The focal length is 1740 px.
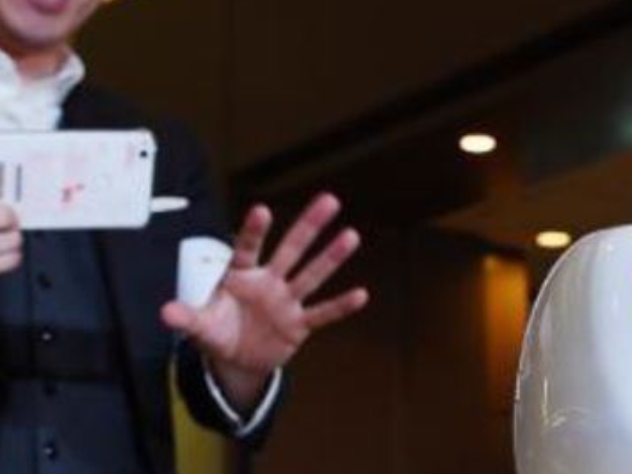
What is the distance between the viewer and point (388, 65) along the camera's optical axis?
4.59 metres

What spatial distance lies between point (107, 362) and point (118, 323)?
3 centimetres

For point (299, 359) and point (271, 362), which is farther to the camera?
point (299, 359)

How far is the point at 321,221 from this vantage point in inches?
48.9

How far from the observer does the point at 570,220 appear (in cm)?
561

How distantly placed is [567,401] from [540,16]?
2.80 m

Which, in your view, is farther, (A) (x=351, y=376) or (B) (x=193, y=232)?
(A) (x=351, y=376)

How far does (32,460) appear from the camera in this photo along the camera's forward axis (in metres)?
1.23

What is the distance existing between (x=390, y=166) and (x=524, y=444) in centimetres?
354

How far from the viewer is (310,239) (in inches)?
49.7

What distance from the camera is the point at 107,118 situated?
144cm

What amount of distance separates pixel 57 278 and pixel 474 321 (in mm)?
4587

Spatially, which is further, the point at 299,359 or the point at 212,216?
the point at 299,359

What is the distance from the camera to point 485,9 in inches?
167

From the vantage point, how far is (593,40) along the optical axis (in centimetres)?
400

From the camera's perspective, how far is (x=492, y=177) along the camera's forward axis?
495cm

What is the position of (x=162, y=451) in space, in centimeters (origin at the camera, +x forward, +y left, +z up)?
(131, 11, -16)

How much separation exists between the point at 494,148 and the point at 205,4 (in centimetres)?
114

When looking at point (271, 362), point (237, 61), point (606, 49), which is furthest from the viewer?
point (237, 61)

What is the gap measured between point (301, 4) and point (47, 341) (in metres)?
3.76

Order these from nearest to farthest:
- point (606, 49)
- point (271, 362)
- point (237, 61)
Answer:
point (271, 362) < point (606, 49) < point (237, 61)

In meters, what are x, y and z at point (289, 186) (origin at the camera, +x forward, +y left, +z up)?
(5.17, 0.08, 0.15)

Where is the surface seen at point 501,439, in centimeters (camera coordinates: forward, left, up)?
(587, -63, -69)
